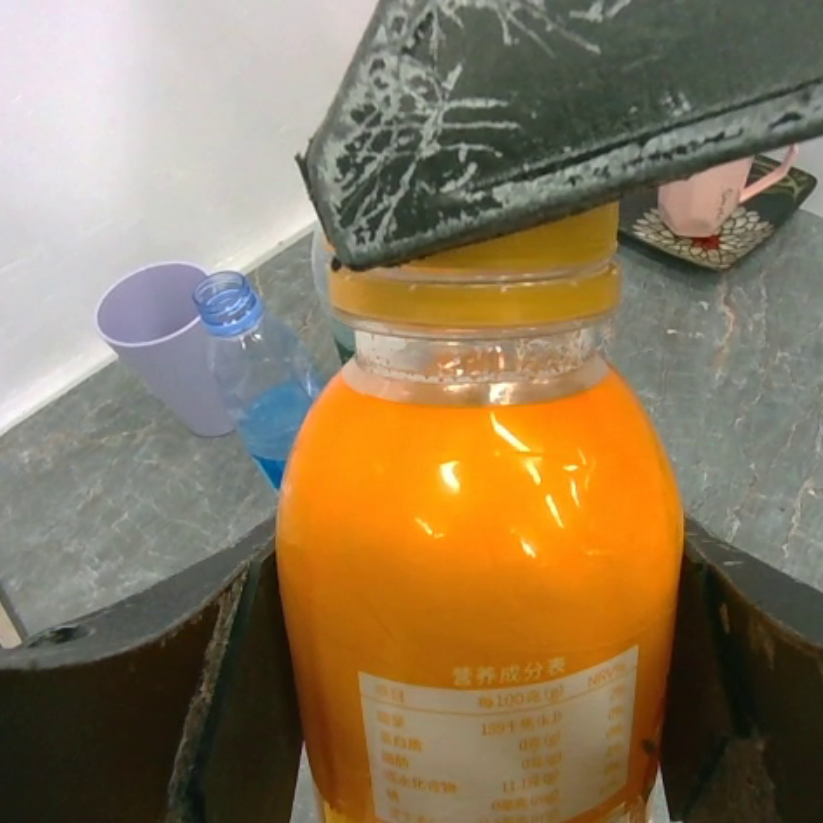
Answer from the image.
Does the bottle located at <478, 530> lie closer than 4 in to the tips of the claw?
yes
